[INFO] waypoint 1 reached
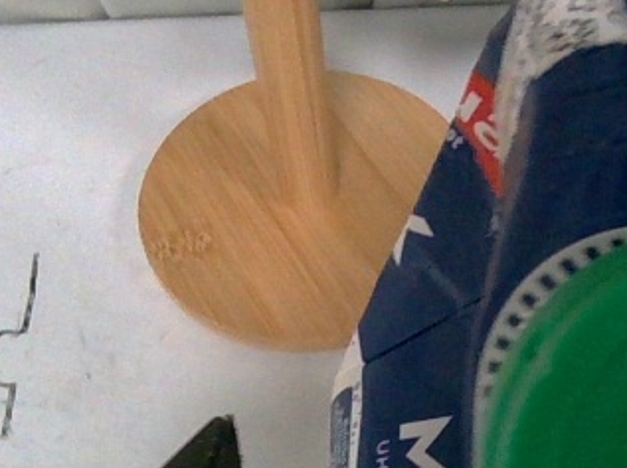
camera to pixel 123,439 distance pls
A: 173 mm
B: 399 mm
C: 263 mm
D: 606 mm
C
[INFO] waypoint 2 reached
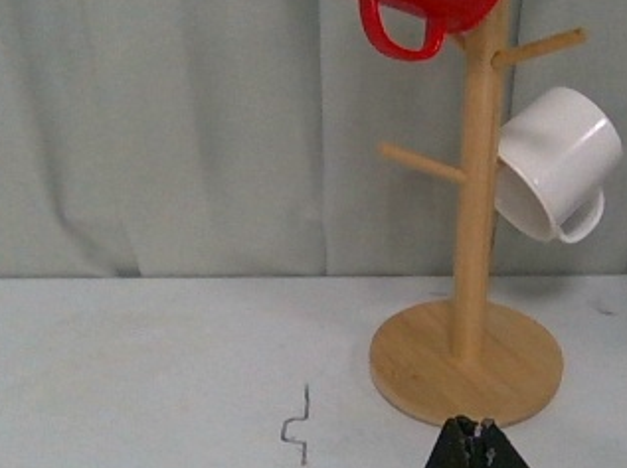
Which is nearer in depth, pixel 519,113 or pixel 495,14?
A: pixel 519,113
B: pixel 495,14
B
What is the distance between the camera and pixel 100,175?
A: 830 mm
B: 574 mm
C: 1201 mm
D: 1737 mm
B
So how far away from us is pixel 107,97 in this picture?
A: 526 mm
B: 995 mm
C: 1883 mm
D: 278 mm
A
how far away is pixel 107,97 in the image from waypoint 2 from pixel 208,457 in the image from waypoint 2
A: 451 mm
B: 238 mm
B
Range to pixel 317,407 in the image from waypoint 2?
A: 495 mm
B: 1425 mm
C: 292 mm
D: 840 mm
A
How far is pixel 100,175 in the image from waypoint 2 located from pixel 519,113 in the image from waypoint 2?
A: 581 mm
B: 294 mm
B
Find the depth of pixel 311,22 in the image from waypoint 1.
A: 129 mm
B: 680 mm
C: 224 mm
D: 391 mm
C
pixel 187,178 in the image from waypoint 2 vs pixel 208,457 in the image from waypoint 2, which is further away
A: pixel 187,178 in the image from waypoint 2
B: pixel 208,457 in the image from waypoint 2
A
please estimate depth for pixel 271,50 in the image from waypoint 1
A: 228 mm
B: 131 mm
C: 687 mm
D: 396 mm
A
